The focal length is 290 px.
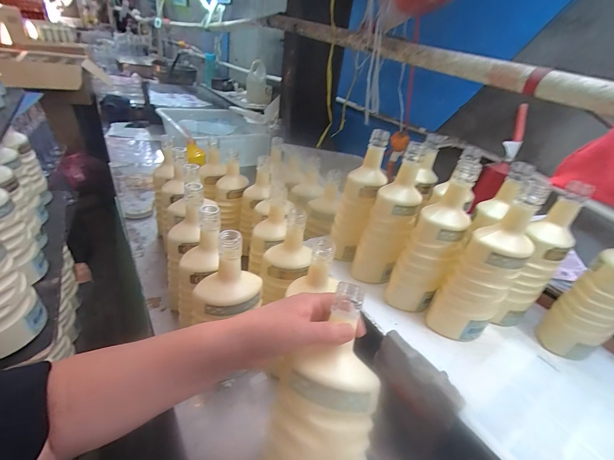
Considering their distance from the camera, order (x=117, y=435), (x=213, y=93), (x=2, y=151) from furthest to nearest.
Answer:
(x=213, y=93) → (x=2, y=151) → (x=117, y=435)

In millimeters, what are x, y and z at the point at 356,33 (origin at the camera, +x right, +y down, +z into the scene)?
(122, -480, 712)

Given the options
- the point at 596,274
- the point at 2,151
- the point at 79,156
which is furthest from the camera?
the point at 79,156

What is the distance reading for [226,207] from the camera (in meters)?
0.719

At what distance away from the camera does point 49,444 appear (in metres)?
0.274

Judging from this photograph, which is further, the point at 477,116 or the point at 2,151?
the point at 477,116

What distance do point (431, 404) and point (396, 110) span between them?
78.3 cm

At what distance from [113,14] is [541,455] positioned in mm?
2941

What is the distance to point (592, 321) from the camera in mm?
436

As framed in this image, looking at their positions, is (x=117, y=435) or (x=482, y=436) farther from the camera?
(x=482, y=436)

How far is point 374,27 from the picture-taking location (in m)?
0.670

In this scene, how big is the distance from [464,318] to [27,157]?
3.137ft

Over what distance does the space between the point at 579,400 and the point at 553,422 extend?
75 millimetres

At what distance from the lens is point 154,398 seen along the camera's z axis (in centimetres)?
29.2

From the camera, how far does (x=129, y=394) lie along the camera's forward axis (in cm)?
28.2

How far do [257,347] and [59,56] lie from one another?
1.765 m

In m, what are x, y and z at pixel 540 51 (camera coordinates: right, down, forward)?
(0.579, -0.443, 0.722)

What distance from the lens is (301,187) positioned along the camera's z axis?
0.762m

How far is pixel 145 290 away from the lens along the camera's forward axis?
606 mm

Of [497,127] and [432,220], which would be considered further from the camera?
[497,127]

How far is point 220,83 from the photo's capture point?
5.458 ft

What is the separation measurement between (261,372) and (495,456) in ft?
1.095

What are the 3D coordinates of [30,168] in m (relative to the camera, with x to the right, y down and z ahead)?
(-0.643, -0.143, 0.678)
